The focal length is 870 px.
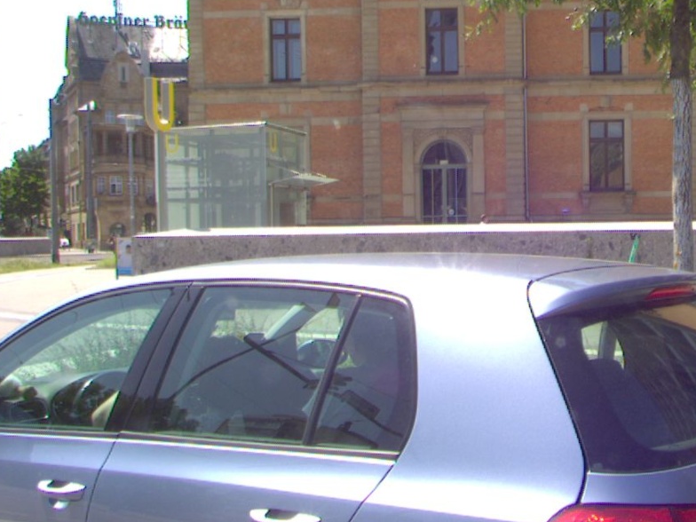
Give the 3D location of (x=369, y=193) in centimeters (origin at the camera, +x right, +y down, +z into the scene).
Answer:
(89, -246, 3312)

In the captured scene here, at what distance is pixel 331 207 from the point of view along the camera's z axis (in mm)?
34314

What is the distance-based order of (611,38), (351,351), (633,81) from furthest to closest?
1. (633,81)
2. (611,38)
3. (351,351)

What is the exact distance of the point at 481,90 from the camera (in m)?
32.1

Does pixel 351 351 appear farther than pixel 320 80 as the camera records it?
No

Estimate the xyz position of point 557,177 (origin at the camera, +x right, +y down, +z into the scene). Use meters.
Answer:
(7.98, -3.07, 32.30)

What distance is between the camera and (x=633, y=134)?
31.6 meters

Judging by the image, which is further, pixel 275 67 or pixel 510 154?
pixel 275 67

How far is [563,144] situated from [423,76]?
5789 millimetres

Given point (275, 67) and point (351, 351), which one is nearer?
point (351, 351)

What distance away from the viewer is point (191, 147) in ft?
85.3

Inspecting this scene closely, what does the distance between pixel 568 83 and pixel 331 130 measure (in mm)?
9256

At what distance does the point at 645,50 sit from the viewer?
5043mm

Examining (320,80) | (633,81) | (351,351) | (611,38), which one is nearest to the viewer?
(351,351)

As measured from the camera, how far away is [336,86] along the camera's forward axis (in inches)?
1338

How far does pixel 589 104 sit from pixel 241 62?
13572 mm

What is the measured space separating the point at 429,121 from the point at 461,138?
131 cm

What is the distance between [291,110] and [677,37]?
30551 millimetres

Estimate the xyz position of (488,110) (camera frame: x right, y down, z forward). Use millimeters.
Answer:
(5242, -5393, 32044)

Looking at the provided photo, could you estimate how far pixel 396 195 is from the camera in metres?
32.9

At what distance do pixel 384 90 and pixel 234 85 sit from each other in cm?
610

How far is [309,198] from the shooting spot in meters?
34.1

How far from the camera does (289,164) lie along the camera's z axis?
2652 centimetres
